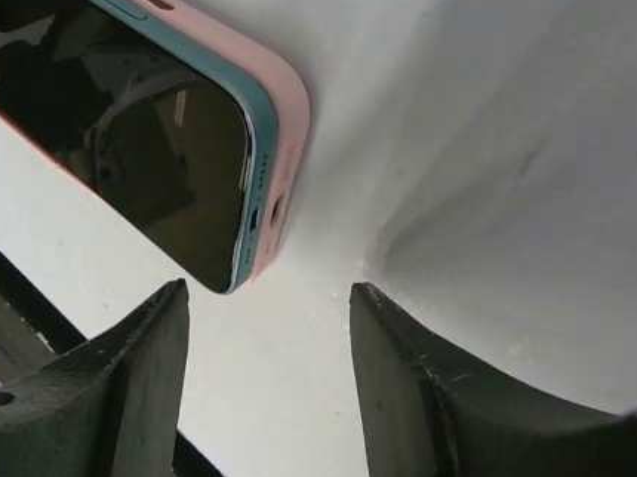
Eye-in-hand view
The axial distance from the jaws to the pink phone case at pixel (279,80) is 0.033 m.
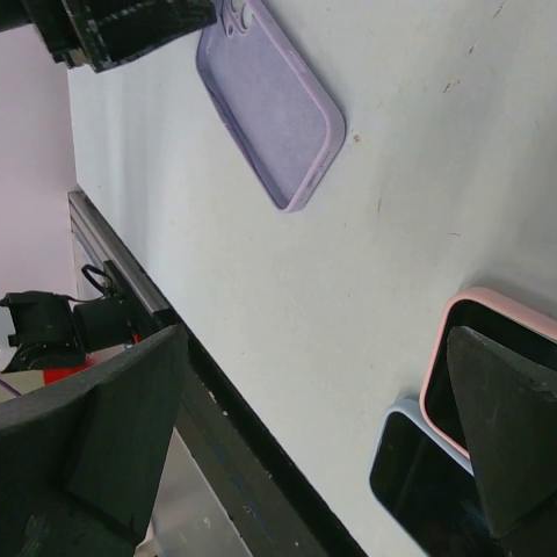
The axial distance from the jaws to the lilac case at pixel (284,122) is 0.170 m.
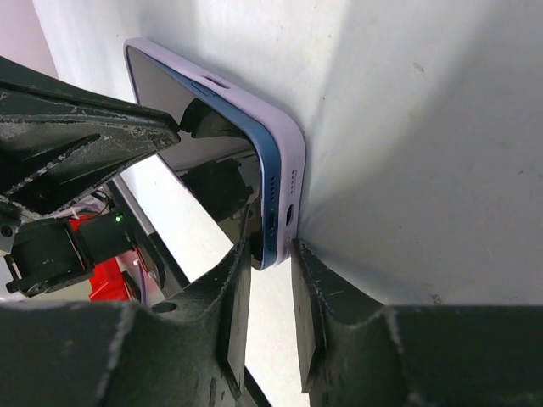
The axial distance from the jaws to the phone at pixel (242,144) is 0.014 m.
